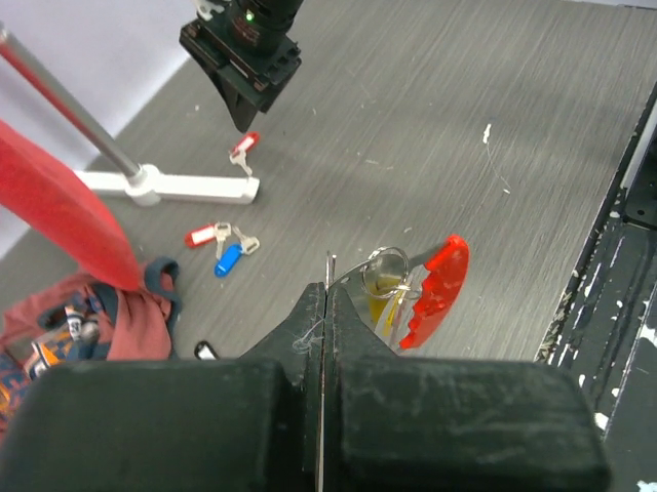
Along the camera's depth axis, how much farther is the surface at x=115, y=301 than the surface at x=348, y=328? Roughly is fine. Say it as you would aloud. Three hundred fifty millimetres
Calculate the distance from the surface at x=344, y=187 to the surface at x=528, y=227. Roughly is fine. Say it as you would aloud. Two hundred twenty-three millimetres
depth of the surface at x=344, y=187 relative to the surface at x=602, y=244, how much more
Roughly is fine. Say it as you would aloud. One hundred seven millimetres
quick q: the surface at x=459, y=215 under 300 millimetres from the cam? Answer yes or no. No
